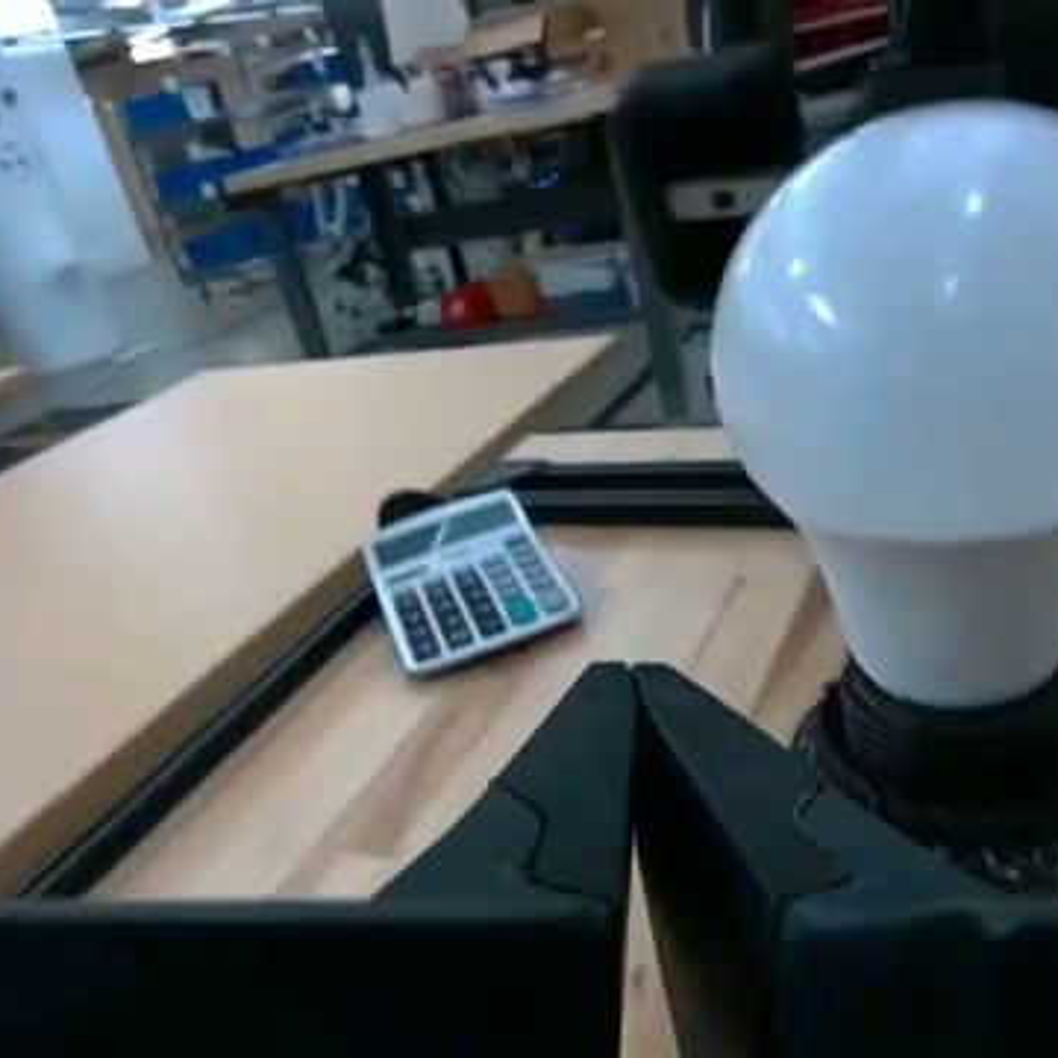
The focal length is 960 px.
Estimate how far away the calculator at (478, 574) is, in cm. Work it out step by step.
Real span ~ 11.7 cm
Endpoints: (385, 610), (545, 550)
Apparent span = sqrt((545 - 385)**2 + (610 - 550)**2) = 171 px
Distance from the camera = focal length * real span / apparent span = 960 * 11.7 / 171 = 65.7 cm
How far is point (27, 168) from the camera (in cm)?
505.6
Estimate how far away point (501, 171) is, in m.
3.292
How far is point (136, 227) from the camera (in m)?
5.587
